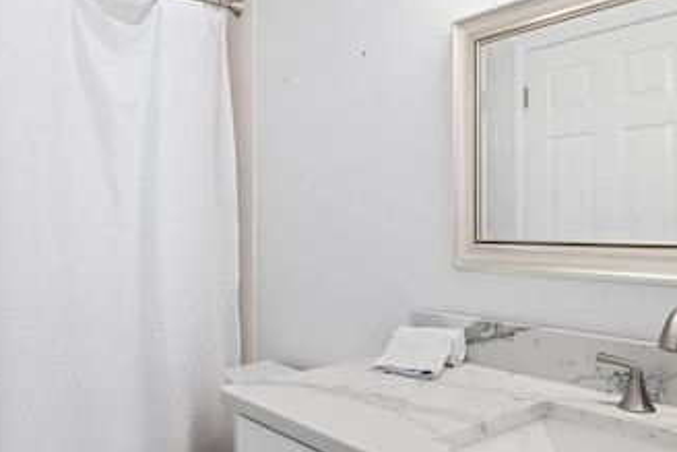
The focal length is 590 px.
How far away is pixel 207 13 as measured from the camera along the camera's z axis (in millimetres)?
1951

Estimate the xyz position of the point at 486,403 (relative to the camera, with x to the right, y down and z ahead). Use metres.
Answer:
(0.25, 0.30, 1.02)

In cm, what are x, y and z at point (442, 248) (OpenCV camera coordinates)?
(23, 5, 138)

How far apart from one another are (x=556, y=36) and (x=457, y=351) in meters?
0.66

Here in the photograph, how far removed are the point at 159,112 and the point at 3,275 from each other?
2.14 feet

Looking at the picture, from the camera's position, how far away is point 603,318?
1.11 m

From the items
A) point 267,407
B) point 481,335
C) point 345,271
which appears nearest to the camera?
point 267,407

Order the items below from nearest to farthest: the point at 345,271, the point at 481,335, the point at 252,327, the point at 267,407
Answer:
the point at 267,407 < the point at 481,335 < the point at 345,271 < the point at 252,327

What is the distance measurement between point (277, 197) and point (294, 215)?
11 centimetres

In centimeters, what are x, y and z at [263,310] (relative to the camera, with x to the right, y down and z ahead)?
(-25, 28, 194)

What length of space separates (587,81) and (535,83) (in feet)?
0.35

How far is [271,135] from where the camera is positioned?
1894mm

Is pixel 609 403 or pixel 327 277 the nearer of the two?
pixel 609 403

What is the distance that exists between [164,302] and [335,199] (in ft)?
2.06

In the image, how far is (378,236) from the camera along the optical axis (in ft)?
5.02

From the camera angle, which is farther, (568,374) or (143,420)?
(143,420)

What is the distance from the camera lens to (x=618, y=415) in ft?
3.11

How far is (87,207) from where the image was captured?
5.46 ft

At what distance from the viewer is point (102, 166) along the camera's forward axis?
1698 mm

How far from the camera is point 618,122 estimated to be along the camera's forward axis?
44.1 inches

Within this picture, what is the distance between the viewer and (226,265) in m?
1.94

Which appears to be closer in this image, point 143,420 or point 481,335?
point 481,335

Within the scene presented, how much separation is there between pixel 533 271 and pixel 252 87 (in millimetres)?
1154
